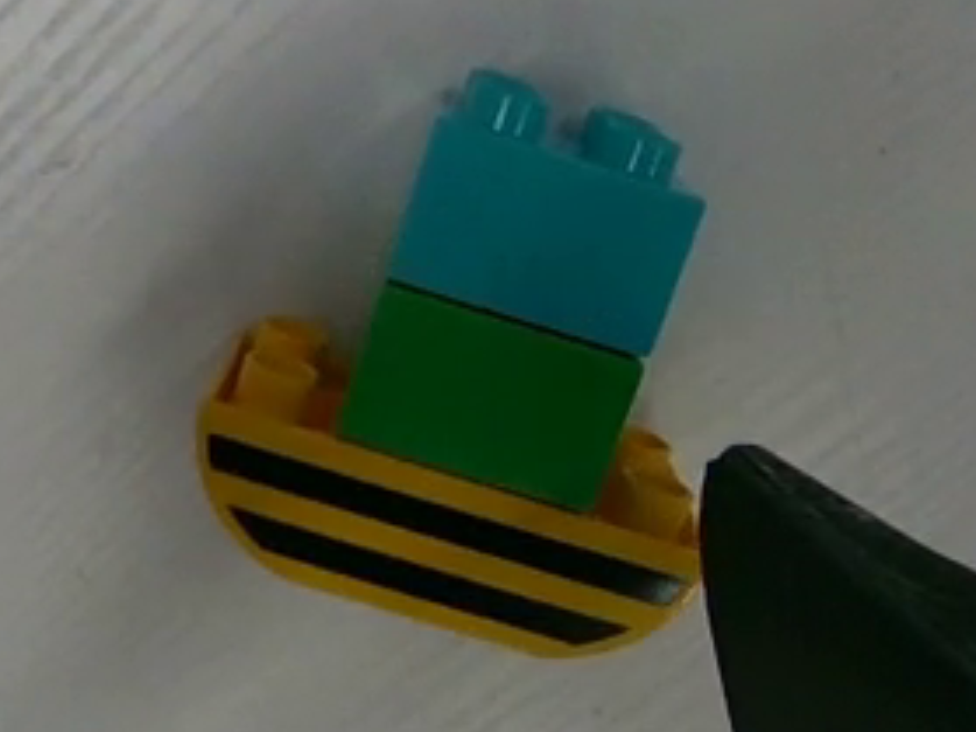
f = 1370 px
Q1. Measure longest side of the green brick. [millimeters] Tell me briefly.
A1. The overall length of the green brick works out to 31 millimeters.

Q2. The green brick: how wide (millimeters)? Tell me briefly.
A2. A gripper closing on the green brick needs an opening of about 19 millimeters.

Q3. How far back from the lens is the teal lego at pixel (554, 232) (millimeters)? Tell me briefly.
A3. The teal lego at pixel (554, 232) sits 152 millimeters from the camera.

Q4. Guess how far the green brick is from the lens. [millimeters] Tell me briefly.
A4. The green brick has a depth from the camera of 157 millimeters.

